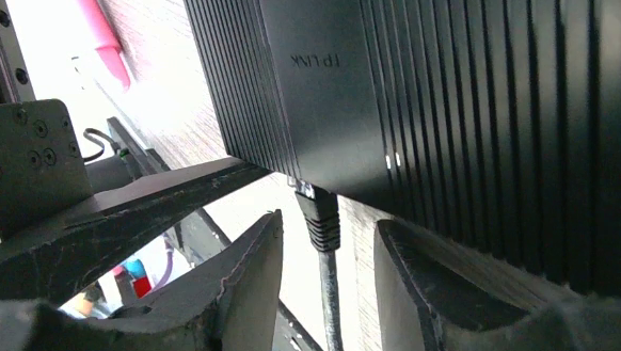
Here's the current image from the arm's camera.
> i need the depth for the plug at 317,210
Roughly 14.8 centimeters from the viewpoint.
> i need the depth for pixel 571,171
Roughly 6.1 centimeters from the viewpoint.
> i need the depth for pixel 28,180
Roughly 15.0 centimeters from the viewpoint.
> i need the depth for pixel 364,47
Roughly 8.6 centimeters from the viewpoint.
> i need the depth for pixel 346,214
Roughly 17.2 centimeters from the viewpoint.
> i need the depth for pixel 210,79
Roughly 15.7 centimeters from the viewpoint.
